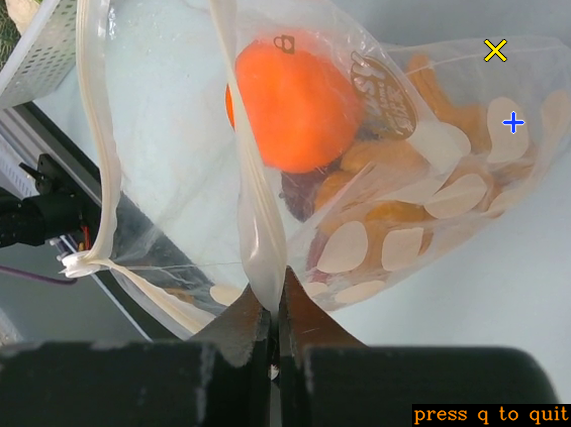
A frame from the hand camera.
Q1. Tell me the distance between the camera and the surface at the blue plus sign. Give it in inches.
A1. 10.2 inches.

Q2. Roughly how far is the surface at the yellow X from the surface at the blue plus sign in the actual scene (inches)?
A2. 2.0 inches.

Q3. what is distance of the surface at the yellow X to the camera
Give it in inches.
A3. 10.6 inches.

